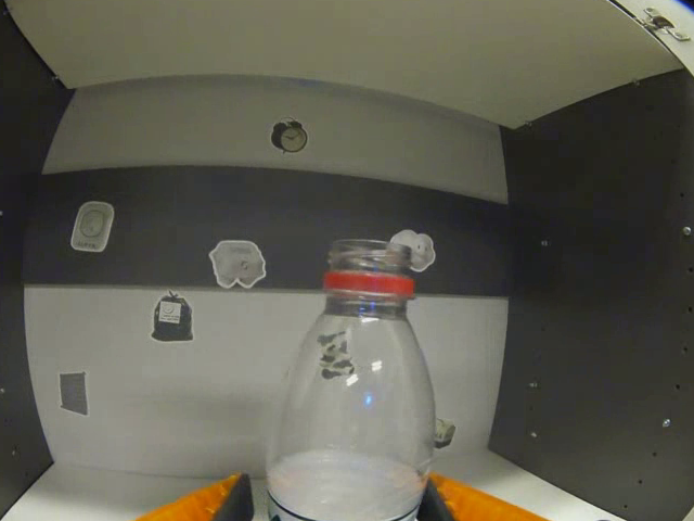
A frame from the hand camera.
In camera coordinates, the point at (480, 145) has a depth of 35.7 centimetres.
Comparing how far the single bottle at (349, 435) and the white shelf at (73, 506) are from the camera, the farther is the white shelf.
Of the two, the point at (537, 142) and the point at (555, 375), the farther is the point at (537, 142).
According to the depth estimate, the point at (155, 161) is 25.6 centimetres from the camera.
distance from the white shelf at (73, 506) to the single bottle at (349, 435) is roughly 29.0 centimetres
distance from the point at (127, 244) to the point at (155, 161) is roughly 8.5 centimetres
